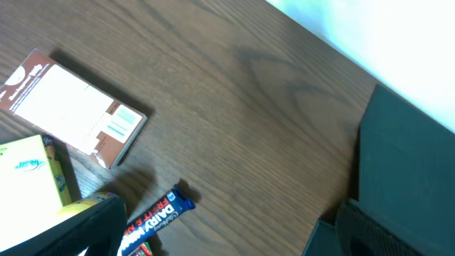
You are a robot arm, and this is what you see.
Which side would I find the barcode packet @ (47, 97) on relative to my fingers, left or right? Use a full sentence. The barcode packet is positioned to the gripper's left.
Please estimate how far the barcode packet lies ahead of the gripper tips along its pointing axis. Use a full sentence. In the gripper's forward direction, the gap from the tips to the barcode packet measures 7.2 inches.
